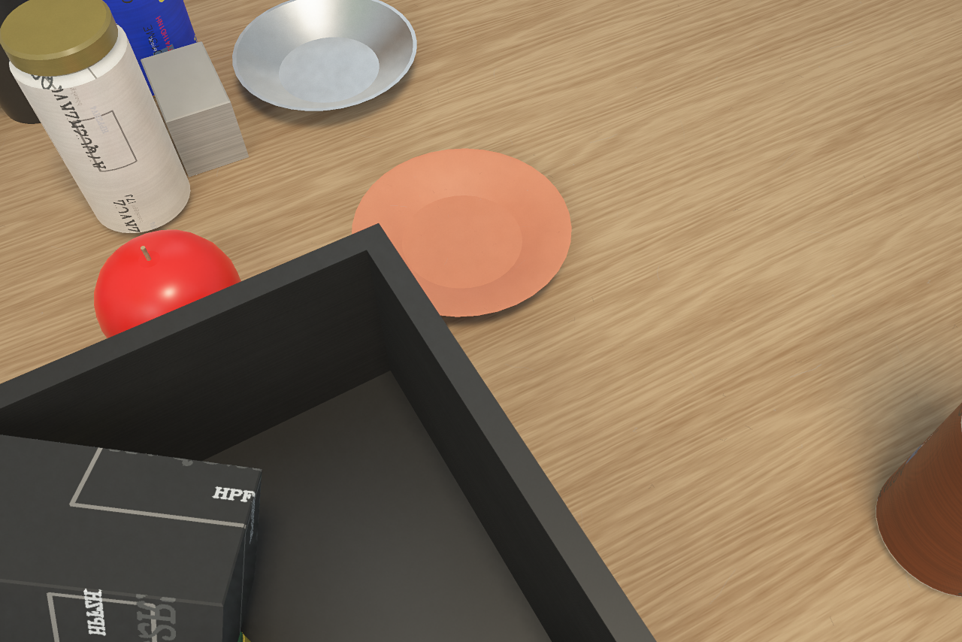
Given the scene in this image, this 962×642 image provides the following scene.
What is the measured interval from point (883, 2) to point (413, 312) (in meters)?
0.567

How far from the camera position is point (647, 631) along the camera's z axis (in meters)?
0.311

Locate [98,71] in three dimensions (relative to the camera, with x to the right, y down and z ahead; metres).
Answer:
(-0.218, -0.143, 0.476)

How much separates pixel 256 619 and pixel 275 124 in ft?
1.227

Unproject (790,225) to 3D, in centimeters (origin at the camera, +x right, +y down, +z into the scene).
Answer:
(21.4, -6.6, 57.8)

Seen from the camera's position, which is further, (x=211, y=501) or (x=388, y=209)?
(x=388, y=209)

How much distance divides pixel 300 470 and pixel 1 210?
12.33 inches

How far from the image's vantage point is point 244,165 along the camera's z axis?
617 millimetres

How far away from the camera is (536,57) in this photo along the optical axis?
0.683m

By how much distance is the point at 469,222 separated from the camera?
0.578m

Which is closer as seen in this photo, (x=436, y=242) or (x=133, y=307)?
(x=133, y=307)

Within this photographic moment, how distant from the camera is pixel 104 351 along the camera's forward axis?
384 mm

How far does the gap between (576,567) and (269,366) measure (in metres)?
0.206

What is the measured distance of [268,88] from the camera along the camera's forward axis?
2.125ft

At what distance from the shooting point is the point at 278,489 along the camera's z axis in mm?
470

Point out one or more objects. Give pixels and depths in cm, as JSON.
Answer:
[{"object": "jar", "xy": [97, 110], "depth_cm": 48.9}]

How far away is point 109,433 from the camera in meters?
0.419
